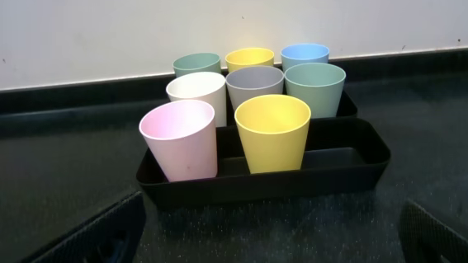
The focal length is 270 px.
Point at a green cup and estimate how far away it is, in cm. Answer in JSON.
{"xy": [315, 79], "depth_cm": 41.1}
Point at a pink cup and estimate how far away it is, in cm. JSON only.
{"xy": [177, 124], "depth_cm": 32.6}
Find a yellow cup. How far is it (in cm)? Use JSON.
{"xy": [273, 115], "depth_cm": 33.2}
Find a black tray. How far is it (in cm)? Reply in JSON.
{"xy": [347, 157], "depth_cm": 36.1}
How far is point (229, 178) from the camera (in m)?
0.281
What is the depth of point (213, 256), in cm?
25.7
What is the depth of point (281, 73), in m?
0.381
